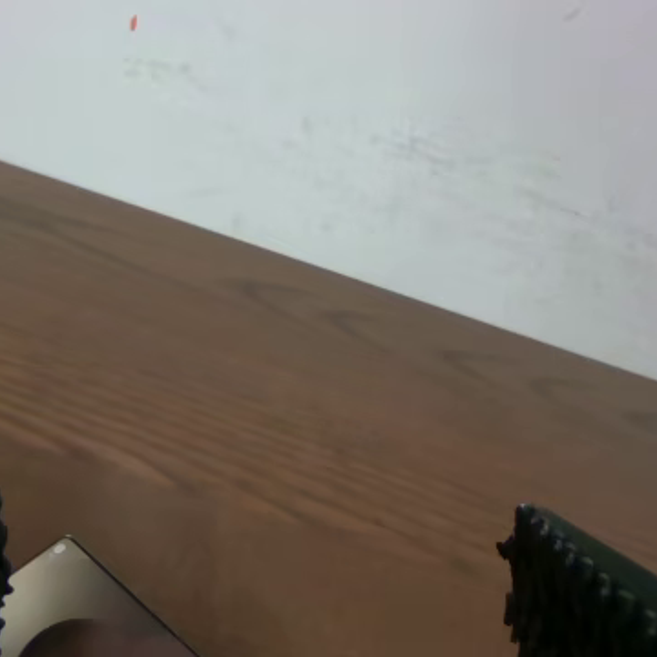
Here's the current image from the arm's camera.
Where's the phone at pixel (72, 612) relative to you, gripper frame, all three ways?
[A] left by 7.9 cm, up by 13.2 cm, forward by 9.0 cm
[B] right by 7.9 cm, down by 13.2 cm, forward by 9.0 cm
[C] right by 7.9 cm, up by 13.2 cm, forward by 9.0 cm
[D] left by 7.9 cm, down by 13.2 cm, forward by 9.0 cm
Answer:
[D]
